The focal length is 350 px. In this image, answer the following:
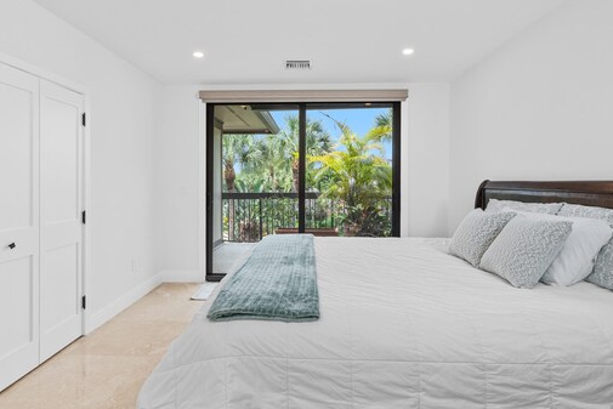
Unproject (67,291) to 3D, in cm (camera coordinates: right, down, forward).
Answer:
(-186, 67, 265)

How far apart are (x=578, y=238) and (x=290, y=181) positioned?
10.0 ft

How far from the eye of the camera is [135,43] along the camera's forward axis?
2.87 metres

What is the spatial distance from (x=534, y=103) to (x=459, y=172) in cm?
134

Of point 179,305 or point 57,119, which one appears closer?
point 57,119

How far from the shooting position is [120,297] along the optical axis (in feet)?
11.0

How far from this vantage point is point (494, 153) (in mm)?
3194

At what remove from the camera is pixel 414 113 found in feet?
13.5

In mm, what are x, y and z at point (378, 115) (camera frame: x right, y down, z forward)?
(871, -1099, 4276)

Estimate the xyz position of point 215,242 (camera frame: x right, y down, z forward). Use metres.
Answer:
(-1.17, 0.47, 4.44)

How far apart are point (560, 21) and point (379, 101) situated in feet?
6.38

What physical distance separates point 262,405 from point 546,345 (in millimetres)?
996

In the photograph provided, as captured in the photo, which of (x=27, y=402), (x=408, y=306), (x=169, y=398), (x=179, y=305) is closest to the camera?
(x=169, y=398)

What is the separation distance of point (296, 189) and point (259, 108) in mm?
1118

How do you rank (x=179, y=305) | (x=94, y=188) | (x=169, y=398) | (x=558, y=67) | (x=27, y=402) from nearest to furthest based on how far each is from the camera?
(x=169, y=398)
(x=27, y=402)
(x=558, y=67)
(x=94, y=188)
(x=179, y=305)

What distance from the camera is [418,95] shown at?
13.5 ft

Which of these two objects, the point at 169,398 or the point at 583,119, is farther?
the point at 583,119

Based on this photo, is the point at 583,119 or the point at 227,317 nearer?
the point at 227,317

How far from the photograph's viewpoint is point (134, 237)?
11.9 ft

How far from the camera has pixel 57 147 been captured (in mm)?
2483

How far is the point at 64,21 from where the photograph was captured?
245 cm

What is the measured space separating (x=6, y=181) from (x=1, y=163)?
117 millimetres

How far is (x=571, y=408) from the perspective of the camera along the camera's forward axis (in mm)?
1250
